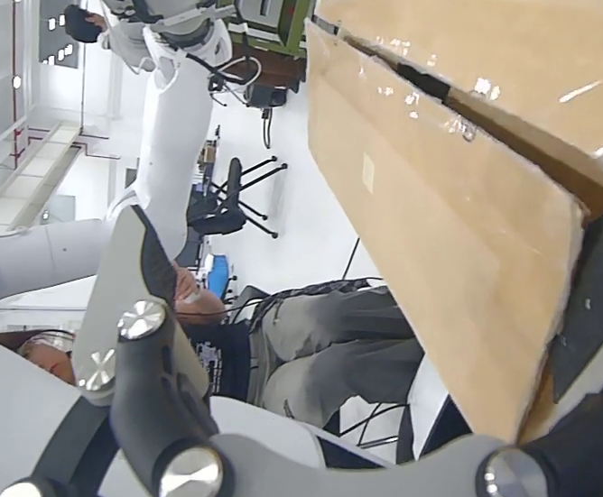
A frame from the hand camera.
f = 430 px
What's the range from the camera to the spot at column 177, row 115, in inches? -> 22.9 inches
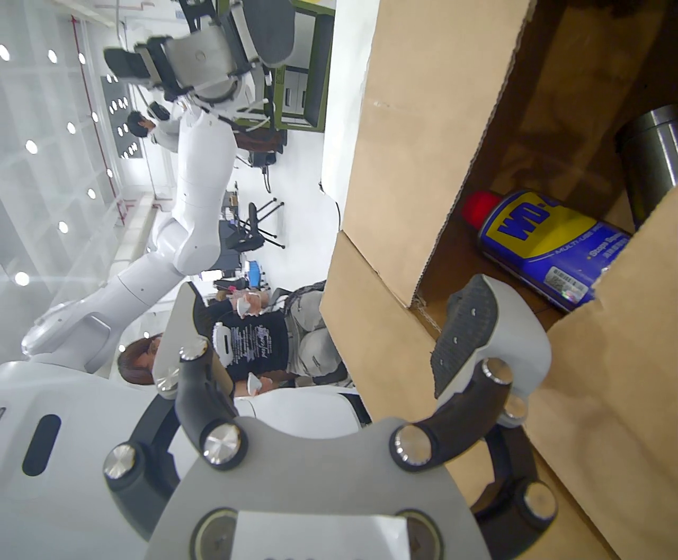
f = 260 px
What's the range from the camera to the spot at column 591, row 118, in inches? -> 6.7 inches
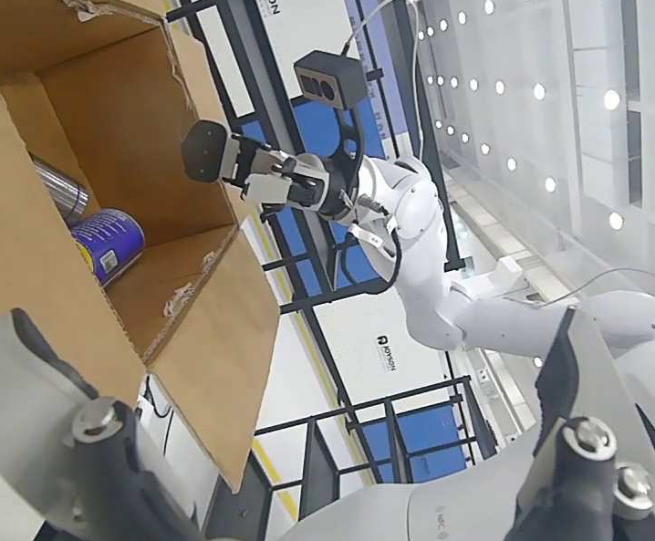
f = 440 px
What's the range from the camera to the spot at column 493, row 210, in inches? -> 274.5 inches
